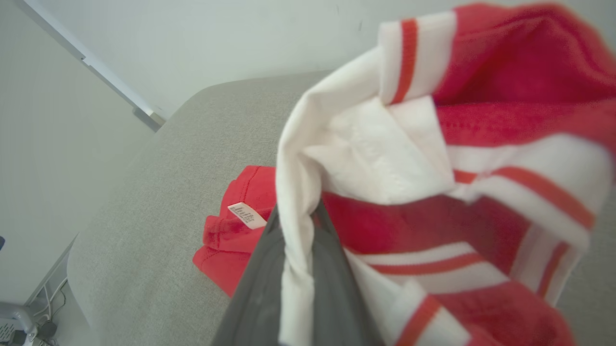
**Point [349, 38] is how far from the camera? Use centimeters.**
Its depth is about 43.2 cm.

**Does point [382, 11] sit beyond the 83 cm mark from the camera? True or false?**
false

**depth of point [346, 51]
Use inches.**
17.9 in or so.

